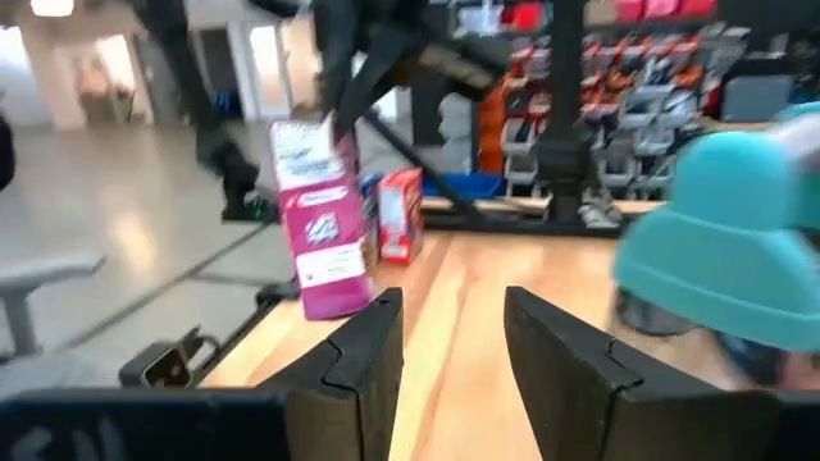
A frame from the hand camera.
The box at (x=314, y=224) sits on which side of the fingers, left or right?
Left
How far ahead along the tool axis is the box at (x=314, y=224) from the TCP, in cm? No need to be exact. Say it as you would aloud.
Thirteen centimetres
